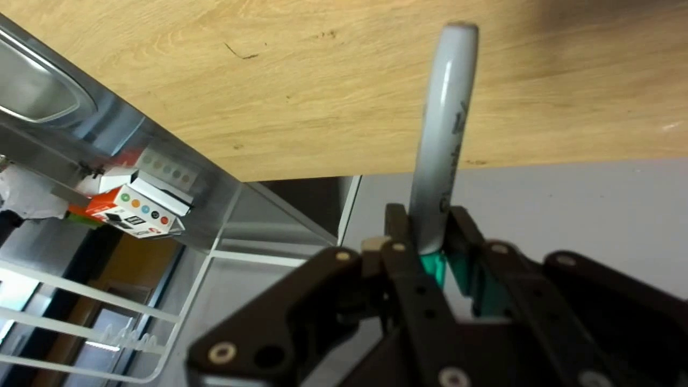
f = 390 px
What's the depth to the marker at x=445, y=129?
From the viewpoint of this photo, the marker at x=445, y=129 is 0.132 metres away.
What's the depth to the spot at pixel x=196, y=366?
From the viewpoint of this photo, the spot at pixel x=196, y=366 is 0.077 metres away.
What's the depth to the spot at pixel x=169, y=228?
From the viewpoint of this photo, the spot at pixel x=169, y=228 is 1.095 metres away.
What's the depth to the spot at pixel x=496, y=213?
From the viewpoint of this photo, the spot at pixel x=496, y=213 is 0.873 metres away.
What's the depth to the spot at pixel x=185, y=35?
From the viewpoint of this photo, the spot at pixel x=185, y=35 is 0.441 metres away.
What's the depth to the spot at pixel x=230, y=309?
From the viewpoint of this photo, the spot at pixel x=230, y=309 is 1.214 metres away.
